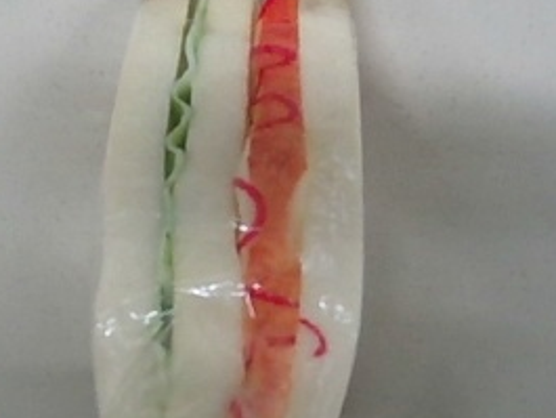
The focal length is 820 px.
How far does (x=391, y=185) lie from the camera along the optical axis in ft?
0.685

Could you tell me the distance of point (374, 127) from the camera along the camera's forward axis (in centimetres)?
20.4

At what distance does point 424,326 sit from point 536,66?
74 mm

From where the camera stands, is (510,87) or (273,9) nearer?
(273,9)

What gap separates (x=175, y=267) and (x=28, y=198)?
0.092 meters

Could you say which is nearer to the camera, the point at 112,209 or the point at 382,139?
the point at 112,209

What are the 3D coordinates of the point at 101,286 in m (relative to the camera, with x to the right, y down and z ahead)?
(-0.029, 0.013, 0.135)

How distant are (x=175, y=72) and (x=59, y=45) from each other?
5.1 centimetres

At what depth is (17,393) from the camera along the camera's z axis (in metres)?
0.228

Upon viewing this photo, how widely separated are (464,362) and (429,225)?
0.136 ft

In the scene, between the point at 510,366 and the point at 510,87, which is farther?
the point at 510,366

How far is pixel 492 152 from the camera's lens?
0.206 meters

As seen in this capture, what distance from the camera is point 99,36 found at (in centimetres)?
19.9

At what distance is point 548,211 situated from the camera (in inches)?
8.27

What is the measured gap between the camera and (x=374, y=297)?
21.8 centimetres

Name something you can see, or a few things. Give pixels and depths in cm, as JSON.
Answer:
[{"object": "wrapped sandwich", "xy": [236, 284], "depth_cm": 13.2}]

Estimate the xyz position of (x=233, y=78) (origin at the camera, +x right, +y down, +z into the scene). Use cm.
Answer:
(-0.9, -2.5, 16.0)

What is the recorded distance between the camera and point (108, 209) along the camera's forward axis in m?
0.143
